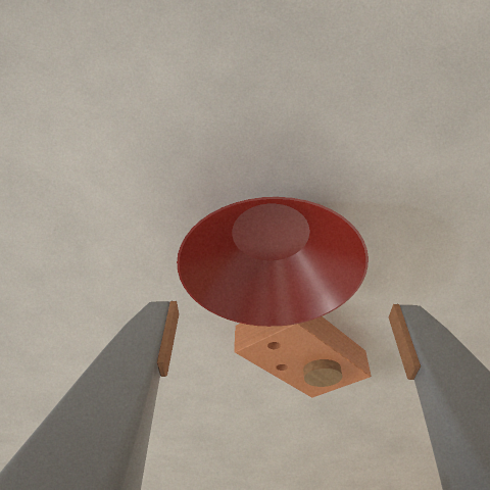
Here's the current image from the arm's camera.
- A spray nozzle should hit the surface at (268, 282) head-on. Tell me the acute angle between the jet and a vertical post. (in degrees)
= 47
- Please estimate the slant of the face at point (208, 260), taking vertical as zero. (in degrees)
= 42
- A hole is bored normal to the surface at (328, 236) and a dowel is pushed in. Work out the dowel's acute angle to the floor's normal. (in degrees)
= 47
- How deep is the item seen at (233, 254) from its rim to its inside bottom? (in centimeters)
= 2.6
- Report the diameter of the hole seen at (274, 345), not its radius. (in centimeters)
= 0.9
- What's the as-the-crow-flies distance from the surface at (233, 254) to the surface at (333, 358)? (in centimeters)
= 10.6
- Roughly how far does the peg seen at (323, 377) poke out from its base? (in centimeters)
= 0.7
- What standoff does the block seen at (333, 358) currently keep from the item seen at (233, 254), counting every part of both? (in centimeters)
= 1.8
